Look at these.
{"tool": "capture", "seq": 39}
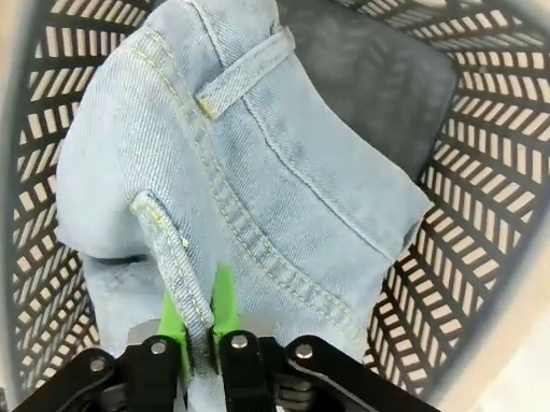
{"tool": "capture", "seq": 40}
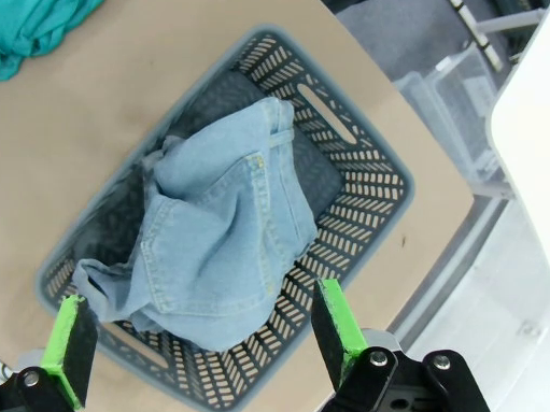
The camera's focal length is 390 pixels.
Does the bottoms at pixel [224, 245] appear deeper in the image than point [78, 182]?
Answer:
no
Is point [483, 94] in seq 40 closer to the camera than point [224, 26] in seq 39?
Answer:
no
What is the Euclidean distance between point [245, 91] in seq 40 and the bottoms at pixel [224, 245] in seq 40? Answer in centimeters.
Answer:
19.5 cm
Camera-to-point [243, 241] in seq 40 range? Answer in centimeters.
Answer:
30.3 cm
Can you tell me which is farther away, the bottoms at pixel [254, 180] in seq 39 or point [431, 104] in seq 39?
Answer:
point [431, 104] in seq 39
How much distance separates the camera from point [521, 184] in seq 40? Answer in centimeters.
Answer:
61.4 cm
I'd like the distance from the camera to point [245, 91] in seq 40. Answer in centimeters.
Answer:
42.1 cm
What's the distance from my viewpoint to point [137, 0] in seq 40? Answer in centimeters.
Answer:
37.0 cm
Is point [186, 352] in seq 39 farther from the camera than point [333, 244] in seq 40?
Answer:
no
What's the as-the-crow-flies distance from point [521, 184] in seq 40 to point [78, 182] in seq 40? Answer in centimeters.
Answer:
70.0 cm
